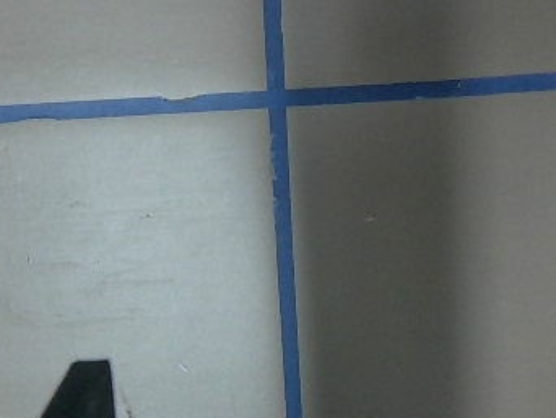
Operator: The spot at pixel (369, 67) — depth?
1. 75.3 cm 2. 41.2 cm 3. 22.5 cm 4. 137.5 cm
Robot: 2. 41.2 cm
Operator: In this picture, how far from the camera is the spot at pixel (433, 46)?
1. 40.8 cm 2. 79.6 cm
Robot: 1. 40.8 cm
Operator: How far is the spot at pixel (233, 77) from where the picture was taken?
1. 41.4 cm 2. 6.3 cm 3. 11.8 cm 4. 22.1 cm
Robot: 1. 41.4 cm
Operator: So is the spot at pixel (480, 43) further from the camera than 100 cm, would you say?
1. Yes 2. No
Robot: 2. No
